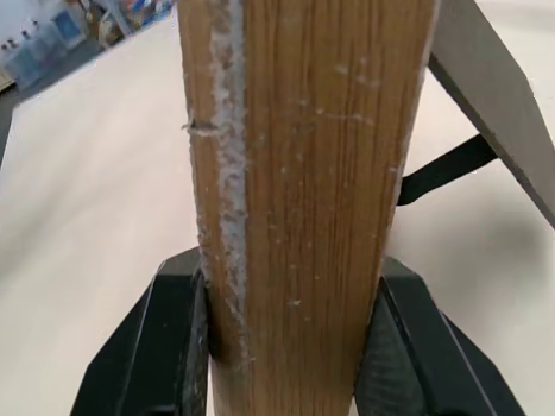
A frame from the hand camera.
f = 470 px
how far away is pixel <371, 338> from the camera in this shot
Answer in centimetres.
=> about 7.5cm
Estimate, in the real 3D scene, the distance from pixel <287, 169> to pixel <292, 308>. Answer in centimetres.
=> about 2.2cm
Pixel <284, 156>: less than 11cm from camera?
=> yes
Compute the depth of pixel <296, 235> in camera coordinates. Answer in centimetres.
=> about 6.6cm
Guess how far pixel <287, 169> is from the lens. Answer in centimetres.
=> about 6.3cm
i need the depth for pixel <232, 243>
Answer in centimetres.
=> about 6.7cm
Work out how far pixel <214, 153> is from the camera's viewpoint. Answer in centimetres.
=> about 6.2cm
